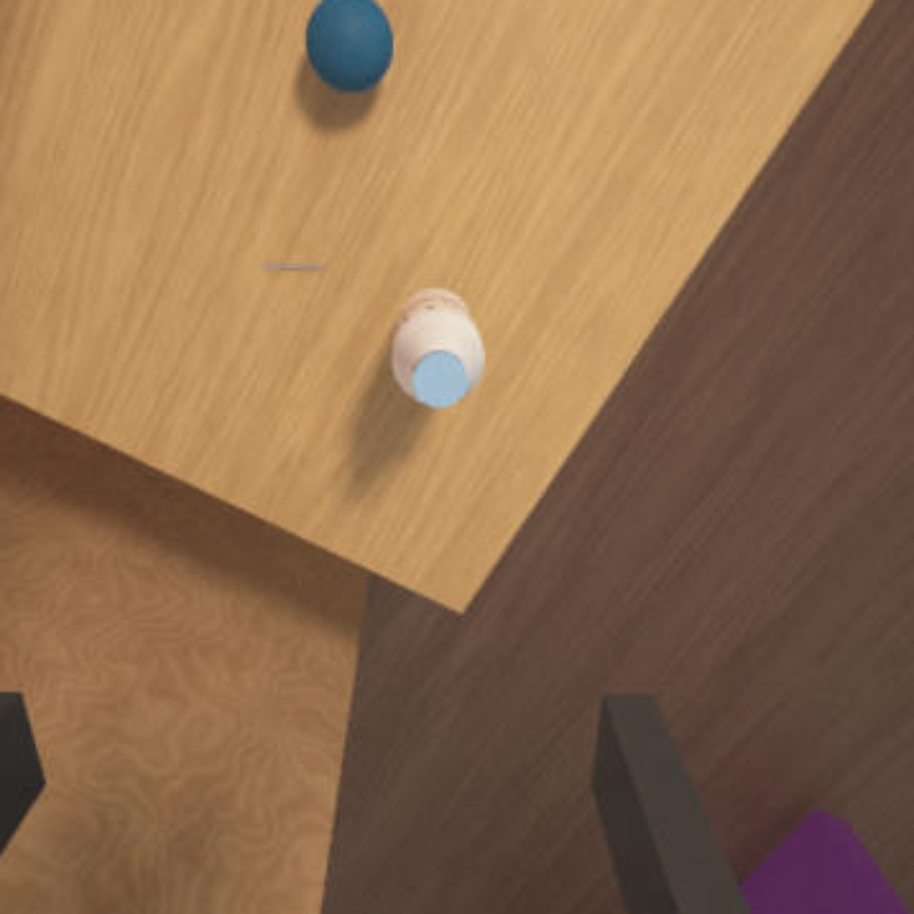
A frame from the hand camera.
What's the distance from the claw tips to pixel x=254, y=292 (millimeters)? roughly 448 millimeters
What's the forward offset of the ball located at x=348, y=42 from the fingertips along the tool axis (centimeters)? 37.9 centimeters ahead.
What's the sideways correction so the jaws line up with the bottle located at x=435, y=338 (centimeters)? Close to 2.6 centimeters to the right.
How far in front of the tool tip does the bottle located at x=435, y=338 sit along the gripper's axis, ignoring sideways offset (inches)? Approximately 11.5 inches.
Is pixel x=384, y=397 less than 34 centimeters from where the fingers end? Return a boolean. False
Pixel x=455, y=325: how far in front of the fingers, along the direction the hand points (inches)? Around 12.0 inches forward.
